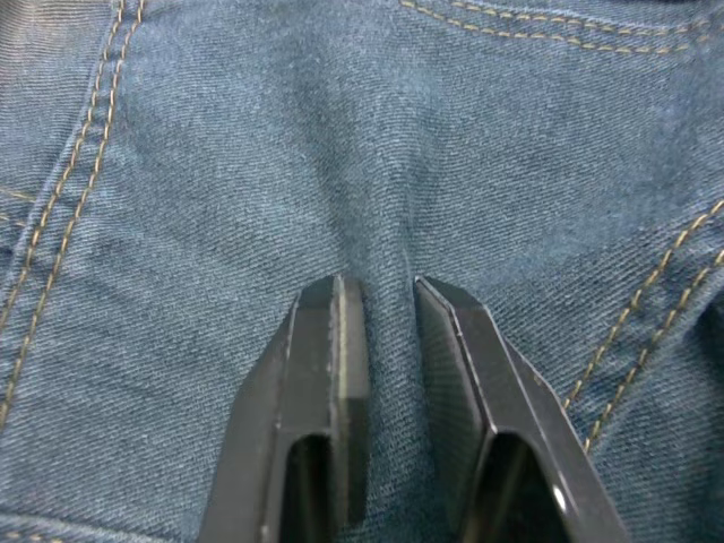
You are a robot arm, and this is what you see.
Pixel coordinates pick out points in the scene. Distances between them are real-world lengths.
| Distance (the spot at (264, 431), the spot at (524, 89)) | 9.8 centimetres |
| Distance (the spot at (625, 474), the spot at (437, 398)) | 3.8 centimetres |
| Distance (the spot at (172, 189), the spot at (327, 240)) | 4.0 centimetres |
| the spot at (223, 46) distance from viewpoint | 11.9 centimetres |
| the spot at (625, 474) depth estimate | 7.9 centimetres |
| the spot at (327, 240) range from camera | 10.1 centimetres |
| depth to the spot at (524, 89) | 10.9 centimetres |
